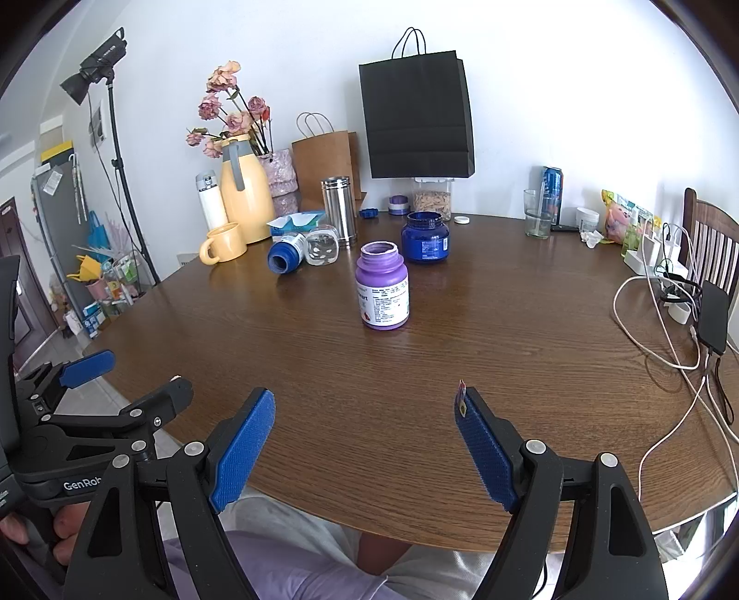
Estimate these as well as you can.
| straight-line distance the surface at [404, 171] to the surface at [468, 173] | 15.4 cm |
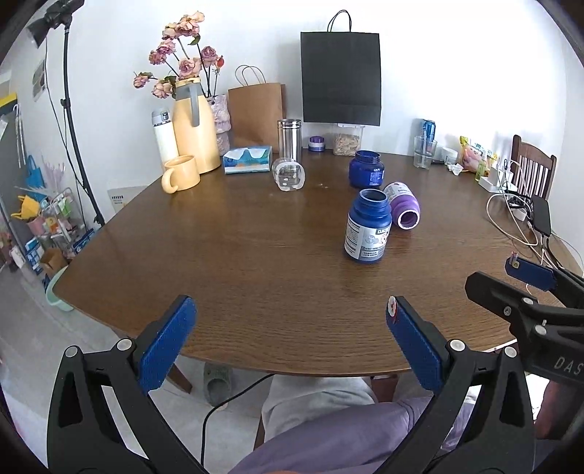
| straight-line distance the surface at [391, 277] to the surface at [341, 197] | 24.1 cm |
